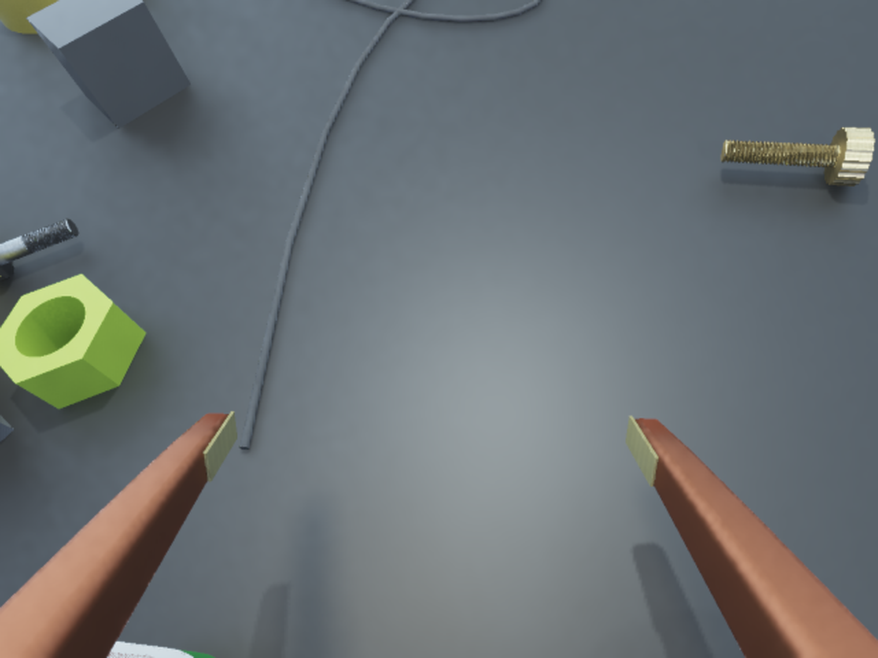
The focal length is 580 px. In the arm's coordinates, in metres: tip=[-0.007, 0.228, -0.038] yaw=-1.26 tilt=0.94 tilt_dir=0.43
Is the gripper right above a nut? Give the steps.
Nut: at (52, 328)
Going straight down, the gripper lands at: (456, 485)
Offset right in the picture ≈ -0.147 m
Offset up in the picture ≈ 0.062 m
Picture right, in the arm's axes = (cos(yaw), sin(yaw)) = (cos(-1.26), sin(-1.26)) = (0.306, -0.952)
Picture up, in the arm's axes = (-sin(yaw), cos(yaw)) = (0.952, 0.306)
Move = offset right · picture right + offset up · picture up = -0.147 · (0.306, -0.952) + 0.062 · (0.952, 0.306) = (0.014, 0.159) m
Goal = tip + move = (-0.007, 0.228) + (0.014, 0.159) = (0.007, 0.387) m
Length of the move = √(0.014² + 0.159²) = 0.160 m
Lined up (within 0.02 m)? 0.160 ≥ 0.02, so no
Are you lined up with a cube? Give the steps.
Cube: at (113, 54)
Going straight down, the gripper lands at: (456, 485)
Offset right in the picture ≈ -0.155 m
Offset up in the picture ≈ 0.200 m
Picture right, in the arm's axes = (cos(yaw), sin(yaw)) = (cos(-1.26), sin(-1.26)) = (0.306, -0.952)
Picture up, in the arm's axes = (-sin(yaw), cos(yaw)) = (0.952, 0.306)
Move = offset right · picture right + offset up · picture up = -0.155 · (0.306, -0.952) + 0.200 · (0.952, 0.306) = (0.143, 0.209) m
Goal = tip + move = (-0.007, 0.228) + (0.143, 0.209) = (0.136, 0.437) m
Length of the move = √(0.143² + 0.209²) = 0.253 m
Lined up (within 0.02 m)? 0.253 ≥ 0.02, so no
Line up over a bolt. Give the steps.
Bolt: at (833, 158)
Going straight down, the gripper lands at: (456, 485)
Offset right in the picture ≈ 0.134 m
Offset up in the picture ≈ 0.105 m
Picture right, in the arm's axes = (cos(yaw), sin(yaw)) = (cos(-1.26), sin(-1.26)) = (0.306, -0.952)
Picture up, in the arm's axes = (-sin(yaw), cos(yaw)) = (0.952, 0.306)
Move = offset right · picture right + offset up · picture up = 0.134 · (0.306, -0.952) + 0.105 · (0.952, 0.306) = (0.141, -0.095) m
Goal = tip + move = (-0.007, 0.228) + (0.141, -0.095) = (0.134, 0.133) m
Length of the move = √(0.141² + (-0.095)²) = 0.170 m
Already lined up (within 0.02 m)? 0.170 ≥ 0.02, so no
